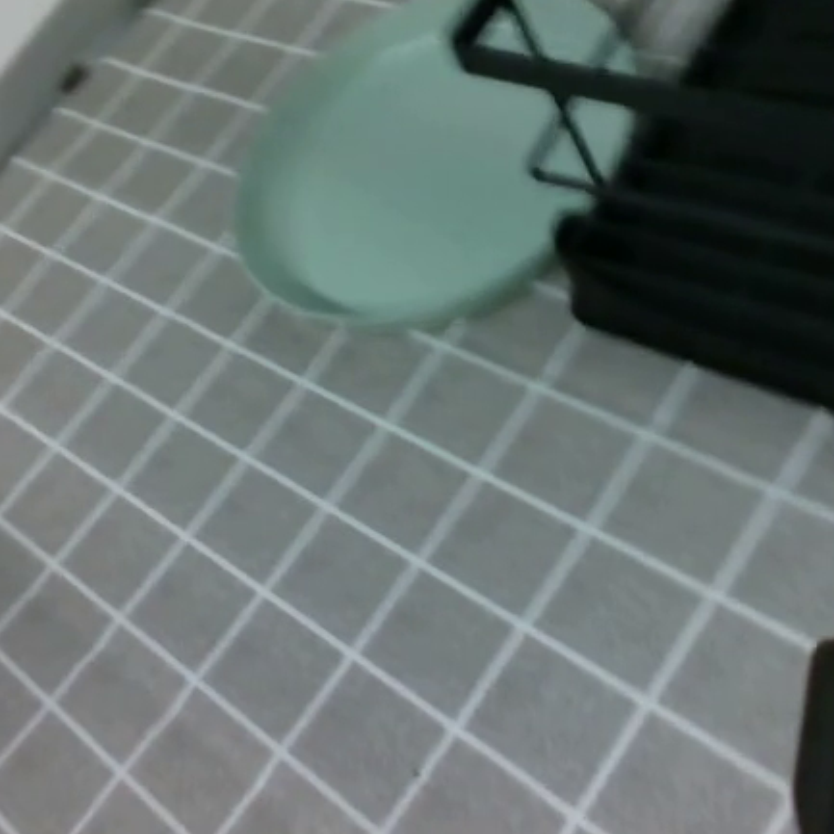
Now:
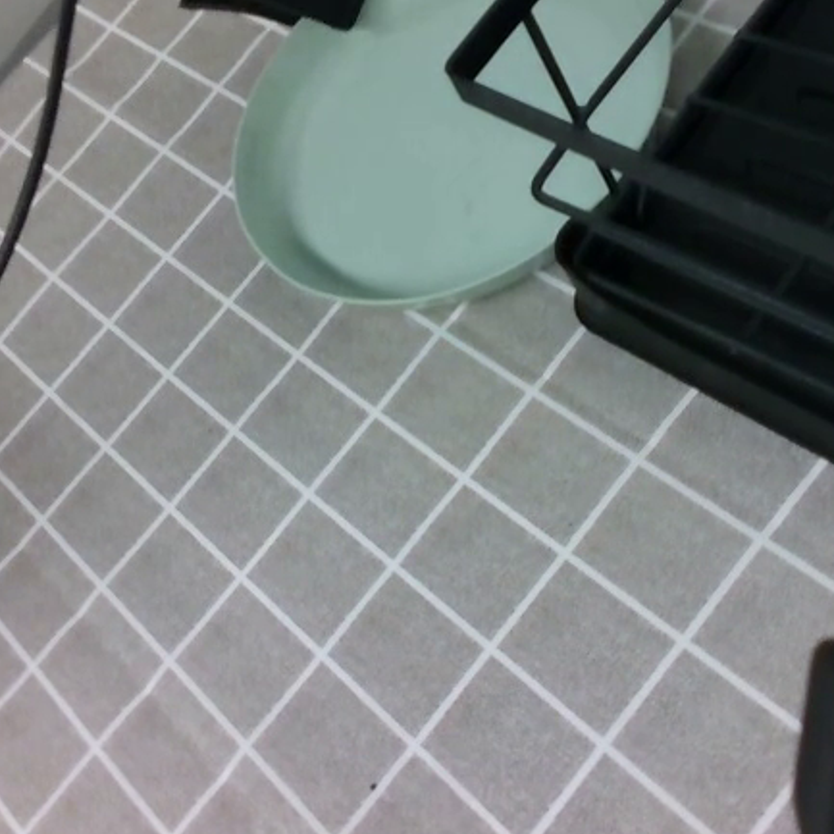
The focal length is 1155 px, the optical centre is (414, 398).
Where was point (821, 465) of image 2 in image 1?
[822, 419]
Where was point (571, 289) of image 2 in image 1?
[565, 294]
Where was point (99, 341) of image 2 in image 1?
[104, 395]
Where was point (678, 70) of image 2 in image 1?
hidden
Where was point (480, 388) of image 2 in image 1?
[488, 390]
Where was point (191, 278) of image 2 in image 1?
[192, 327]
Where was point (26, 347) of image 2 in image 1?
[28, 408]
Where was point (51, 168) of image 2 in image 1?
[46, 249]
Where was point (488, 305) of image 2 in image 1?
[486, 319]
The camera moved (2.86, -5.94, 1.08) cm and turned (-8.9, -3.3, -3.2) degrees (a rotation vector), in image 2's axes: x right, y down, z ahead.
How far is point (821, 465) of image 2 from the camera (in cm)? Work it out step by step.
Match in image 1: (822, 419)
Lens distortion: small
Corrected for the turn = (822, 419) rotated by (8.9, 3.3, 3.2) degrees = (905, 263)
Shift in y = 263 - 465 = -202 px
Pixels from centre = 263 - 398 = -135 px
Depth = (focal length * move down - pixels from centre * move ahead) / shift = (1155 * (-5.94) - (-135) * 1.08) / (-202) = (-6860.7 - (-145.8)) / (-202) = -6714.9 / (-202) = 33.2 cm
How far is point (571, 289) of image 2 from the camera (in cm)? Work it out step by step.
Match in image 1: (565, 294)
Lens distortion: small
Corrected for the turn = (565, 294) rotated by (8.9, 3.3, 3.2) degrees = (649, 118)
Shift in y = 118 - 289 = -171 px
Pixels from centre = 118 - 398 = -280 px
Depth = (focal length * move down - pixels from centre * move ahead) / shift = (1155 * (-5.94) - (-280) * 1.08) / (-171) = (-6860.7 - (-302.4)) / (-171) = -6558.3 / (-171) = 38.4 cm
